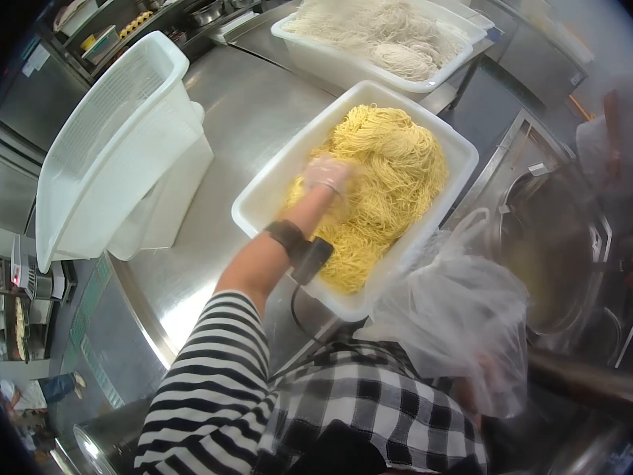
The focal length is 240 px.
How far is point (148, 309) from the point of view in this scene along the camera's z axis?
0.584m

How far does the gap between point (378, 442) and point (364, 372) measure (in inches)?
3.30

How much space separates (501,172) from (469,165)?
268 mm

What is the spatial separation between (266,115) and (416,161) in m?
0.541

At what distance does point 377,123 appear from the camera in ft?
1.422

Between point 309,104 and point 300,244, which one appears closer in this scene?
point 300,244

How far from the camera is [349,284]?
1.563 feet

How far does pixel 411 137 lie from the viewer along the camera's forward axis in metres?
0.416

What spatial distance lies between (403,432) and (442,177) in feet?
1.564

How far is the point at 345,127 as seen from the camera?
48.7 cm

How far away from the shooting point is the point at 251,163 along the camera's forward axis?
0.639m

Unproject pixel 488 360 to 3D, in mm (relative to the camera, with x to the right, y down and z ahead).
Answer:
(194, 140, 199)

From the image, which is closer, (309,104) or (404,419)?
(404,419)

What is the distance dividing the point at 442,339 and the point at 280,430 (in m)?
0.216

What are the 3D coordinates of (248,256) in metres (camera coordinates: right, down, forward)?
(-0.087, 0.024, 0.304)

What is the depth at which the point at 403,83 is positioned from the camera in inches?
17.06

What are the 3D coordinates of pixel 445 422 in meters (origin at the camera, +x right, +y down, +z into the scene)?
(0.130, 0.193, 0.169)

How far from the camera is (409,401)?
0.615 feet

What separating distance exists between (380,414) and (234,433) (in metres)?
0.126

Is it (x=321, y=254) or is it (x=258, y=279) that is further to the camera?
(x=321, y=254)

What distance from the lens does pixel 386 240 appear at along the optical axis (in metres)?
0.517

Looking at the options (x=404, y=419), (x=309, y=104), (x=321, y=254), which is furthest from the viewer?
(x=309, y=104)

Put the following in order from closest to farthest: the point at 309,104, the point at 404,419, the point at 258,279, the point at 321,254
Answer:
the point at 404,419, the point at 258,279, the point at 321,254, the point at 309,104
